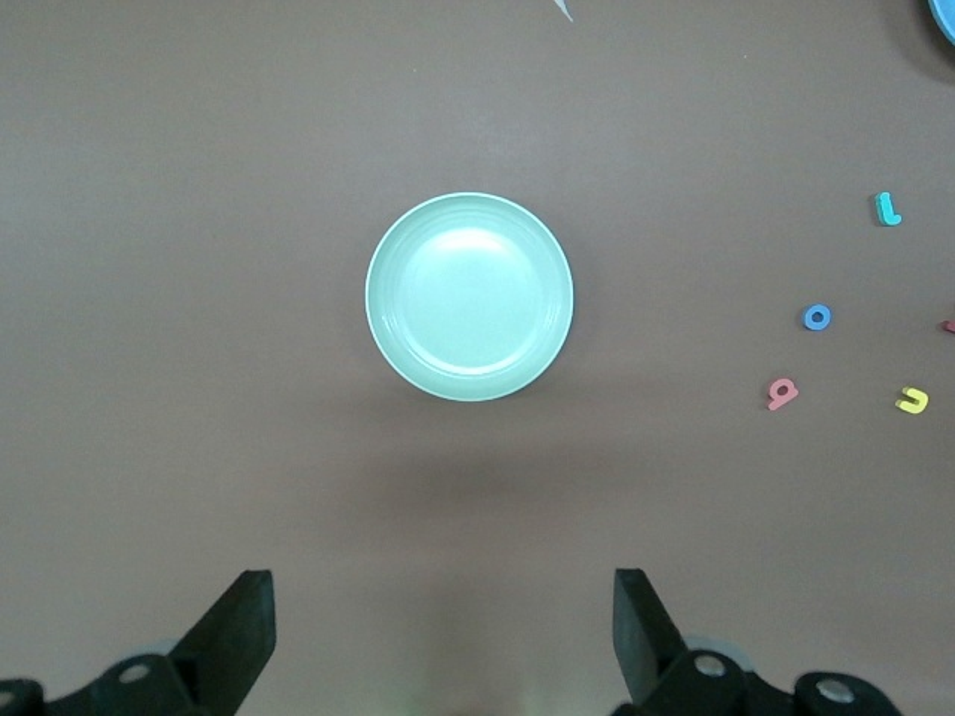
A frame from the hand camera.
Is the blue plate @ (469, 287) small enough across to fit a 250 mm opening?
[A] Yes [B] No
Answer: A
